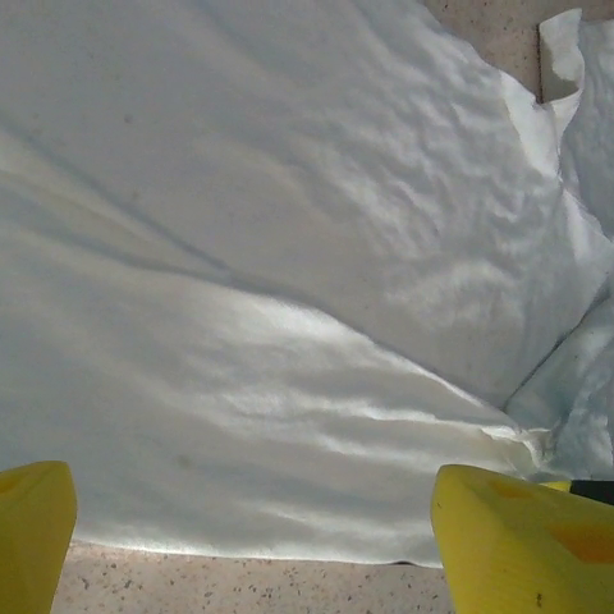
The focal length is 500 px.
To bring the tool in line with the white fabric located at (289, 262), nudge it right.
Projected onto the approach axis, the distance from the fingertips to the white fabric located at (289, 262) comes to 7.2 in.
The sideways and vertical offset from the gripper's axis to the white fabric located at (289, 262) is 0.8 in to the right and 1.1 in down.
